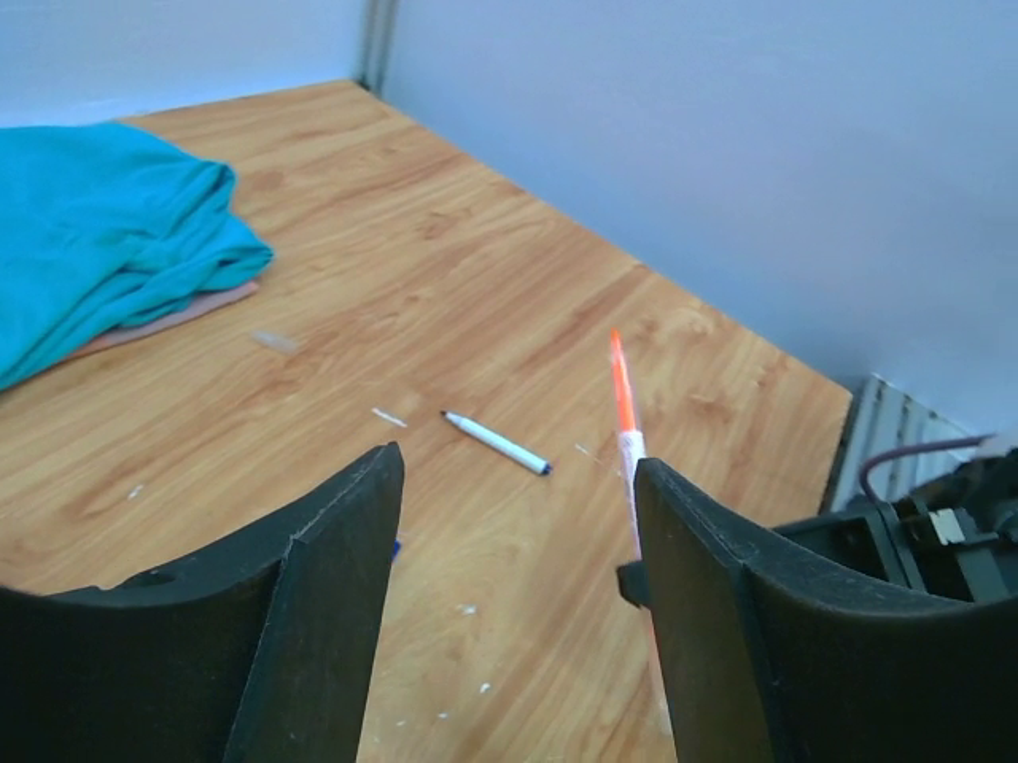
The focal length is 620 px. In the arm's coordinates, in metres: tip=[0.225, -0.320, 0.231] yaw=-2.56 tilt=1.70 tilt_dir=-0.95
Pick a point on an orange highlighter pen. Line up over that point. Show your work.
Orange highlighter pen: pixel (630, 437)
Spot straight below the gripper: (382, 751)
Error right in the picture: about 0.057 m
Error up in the picture: about 0.065 m
Picture right, in the arm's axes = (cos(yaw), sin(yaw)) = (cos(-2.56), sin(-2.56)) = (-0.836, -0.549)
Picture up, in the arm's axes = (-sin(yaw), cos(yaw)) = (0.549, -0.836)
Move = error right * picture right + error up * picture up = 0.057 * (-0.836, -0.549) + 0.065 * (0.549, -0.836) = (-0.012, -0.086) m
Target = tip + move = (0.225, -0.320) + (-0.012, -0.086) = (0.213, -0.406) m
Length of the move = sqrt((-0.012)^2 + (-0.086)^2) = 0.087 m
Lined up before moving (within 0.02 m)? 0.087 >= 0.02, so no
